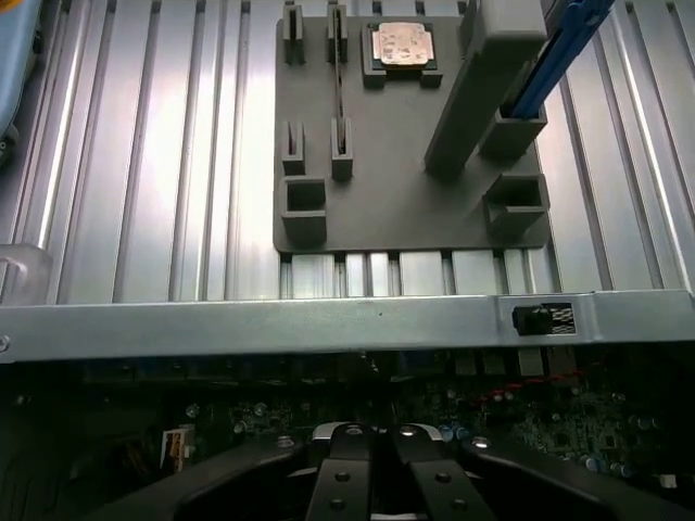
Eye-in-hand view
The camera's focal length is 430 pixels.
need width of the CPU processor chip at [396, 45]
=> 2.0 inches
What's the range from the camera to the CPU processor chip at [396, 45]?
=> 13.9 inches
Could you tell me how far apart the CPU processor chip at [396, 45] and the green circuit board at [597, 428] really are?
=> 12.6 inches
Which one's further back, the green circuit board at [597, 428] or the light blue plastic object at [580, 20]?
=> The green circuit board
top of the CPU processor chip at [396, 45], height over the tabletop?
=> 0.8 inches
